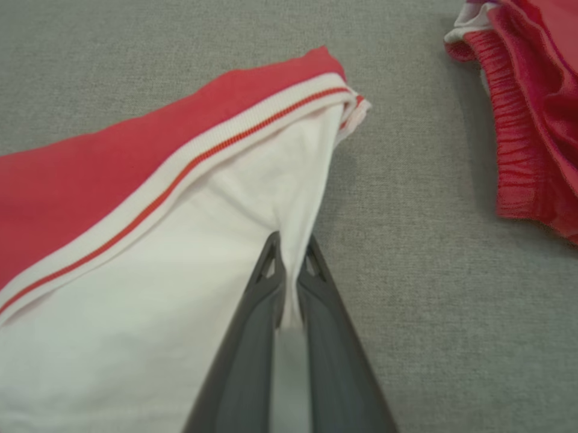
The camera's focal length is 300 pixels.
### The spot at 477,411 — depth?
12.1 cm

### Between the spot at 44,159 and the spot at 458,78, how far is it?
24.0 cm

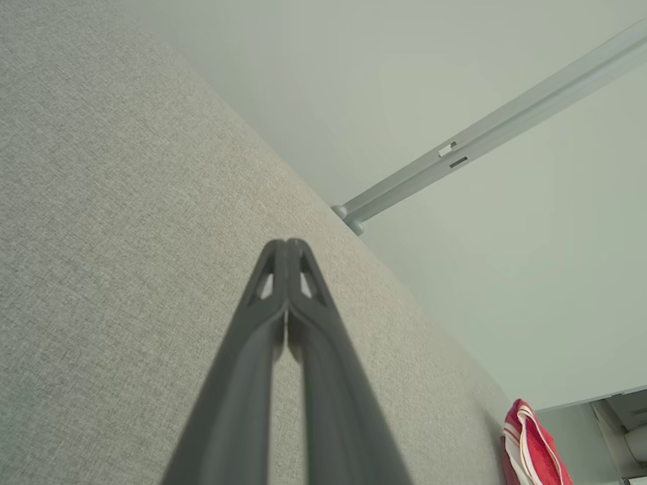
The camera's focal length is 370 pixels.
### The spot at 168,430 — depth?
18.5 cm

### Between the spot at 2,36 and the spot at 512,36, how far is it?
65.2 cm

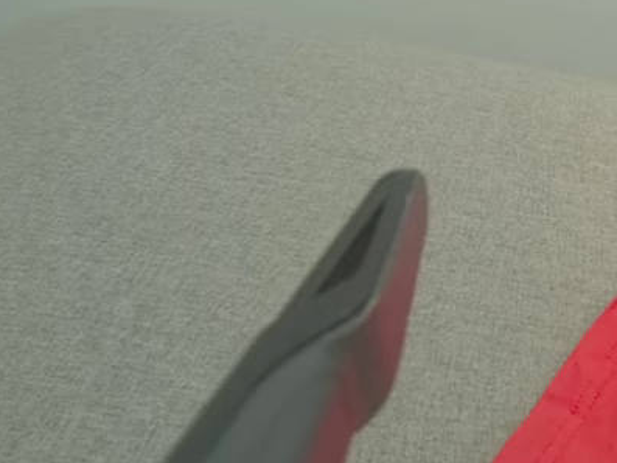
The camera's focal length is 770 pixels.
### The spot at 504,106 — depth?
40.8 cm

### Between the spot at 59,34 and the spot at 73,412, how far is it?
26.3 cm

